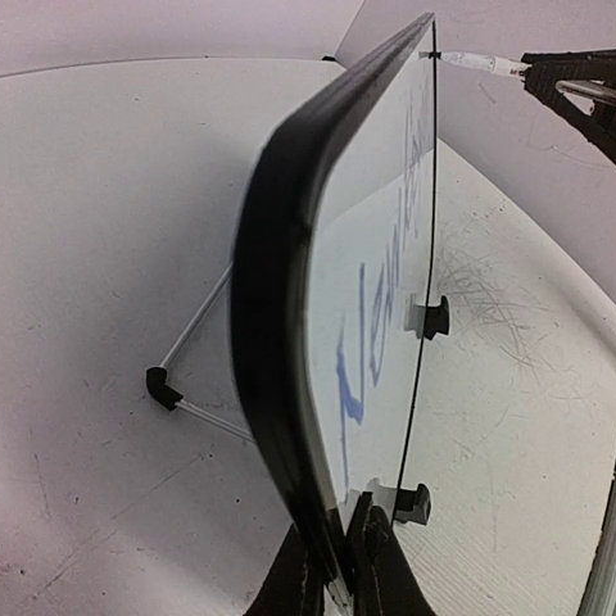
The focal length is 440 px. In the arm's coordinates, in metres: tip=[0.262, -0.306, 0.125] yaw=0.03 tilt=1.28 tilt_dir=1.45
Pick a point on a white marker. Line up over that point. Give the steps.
White marker: at (496, 64)
Where the gripper would land: (228, 581)
Offset right in the image ≈ 0.049 m
Offset up in the image ≈ 0.198 m
Image right, in the arm's axes = (cos(yaw), sin(yaw)) = (cos(0.03), sin(0.03)) = (1.000, 0.030)
Image up, in the arm's axes = (-sin(yaw), cos(yaw)) = (-0.030, 1.000)
Move = offset right × image right + offset up × image up = 0.049 × (1.000, 0.030) + 0.198 × (-0.030, 1.000) = (0.043, 0.199) m
New position = tip + move = (0.262, -0.306) + (0.043, 0.199) = (0.305, -0.107) m
Distance to move = √(0.043² + 0.199²) = 0.204 m
Lined up before moving (within 0.02 m)? 0.204 ≥ 0.02, so no
